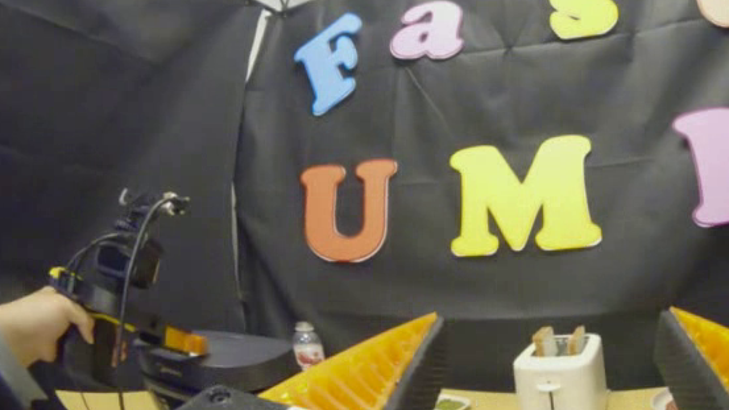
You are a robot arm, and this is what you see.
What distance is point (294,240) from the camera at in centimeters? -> 128
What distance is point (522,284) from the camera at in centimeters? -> 93
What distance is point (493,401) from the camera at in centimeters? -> 78
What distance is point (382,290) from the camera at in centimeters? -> 111
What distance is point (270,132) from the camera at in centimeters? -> 142
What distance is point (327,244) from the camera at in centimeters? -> 121
